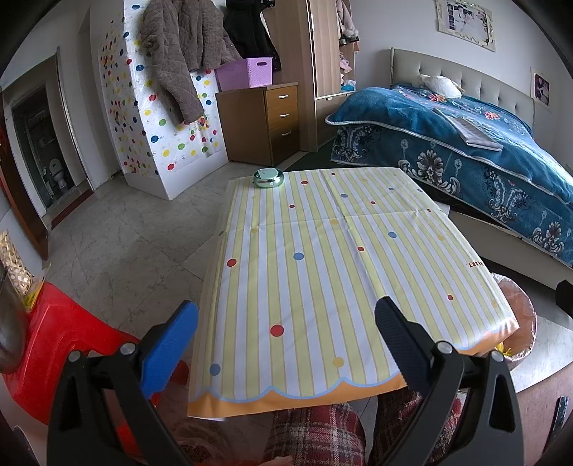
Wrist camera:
> which is deeper the small green tin seen at column 269, row 177 or the surface at column 250, row 390
Use a full sentence.
Of the small green tin seen at column 269, row 177 and the surface at column 250, row 390, the one with the larger depth is the small green tin seen at column 269, row 177.
> How much farther from the viewer is the surface at column 118, row 131 than the surface at column 398, row 269? Use a full sentence.
The surface at column 118, row 131 is farther from the camera than the surface at column 398, row 269 by 0.880 meters.
> Which one is closer to the lens, the surface at column 330, row 420 or the surface at column 111, row 167, in this image? Use a full sentence.
From the camera's viewpoint, the closer of the surface at column 330, row 420 and the surface at column 111, row 167 is the surface at column 330, row 420.
> Range to the surface at column 447, row 96? Use a full sentence.
Seen from the camera, the surface at column 447, row 96 lies at a depth of 1.255 meters.
